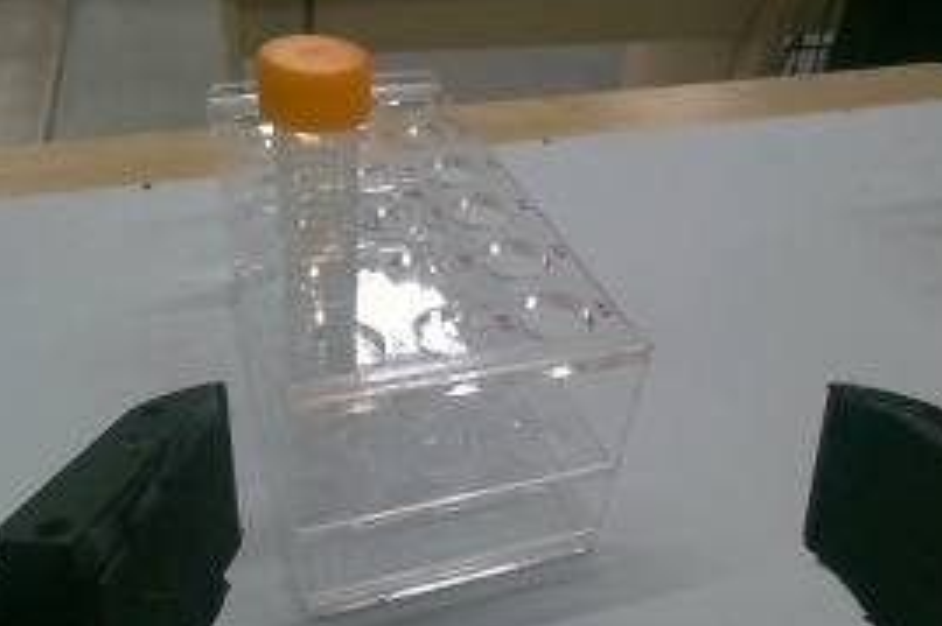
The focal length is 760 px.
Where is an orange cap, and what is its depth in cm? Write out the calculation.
Position in the image: (313, 68)
Endpoints: (257, 83), (369, 83)
Apparent span = 369 - 257 = 112 px
Actual span ~ 2.0 cm
Depth = focal length * actual span / apparent span = 760 * 2.0 / 112 = 13.6 cm
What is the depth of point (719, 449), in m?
0.242
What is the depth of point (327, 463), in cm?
16.2
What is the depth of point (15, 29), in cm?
241.1
